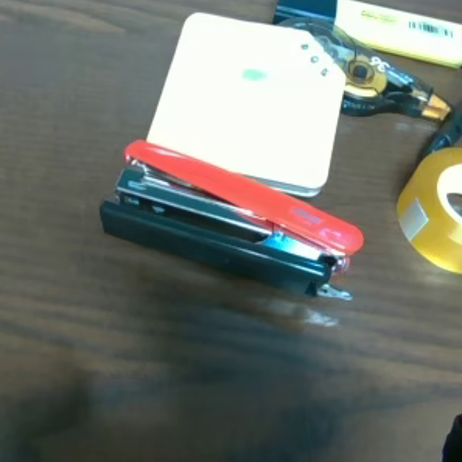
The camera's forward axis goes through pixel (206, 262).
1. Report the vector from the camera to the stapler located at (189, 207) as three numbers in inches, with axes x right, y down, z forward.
(-0.3, -0.8, 7.8)
